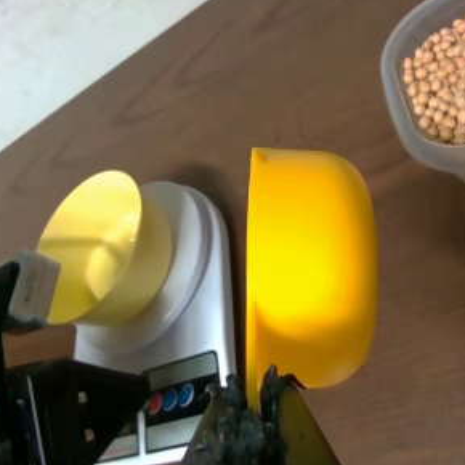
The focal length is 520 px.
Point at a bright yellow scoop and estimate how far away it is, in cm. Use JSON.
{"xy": [311, 254], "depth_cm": 11.0}
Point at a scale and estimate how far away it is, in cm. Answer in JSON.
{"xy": [172, 345], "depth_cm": 36.6}
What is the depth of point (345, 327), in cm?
11.1
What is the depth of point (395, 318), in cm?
30.3
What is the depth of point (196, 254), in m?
0.370
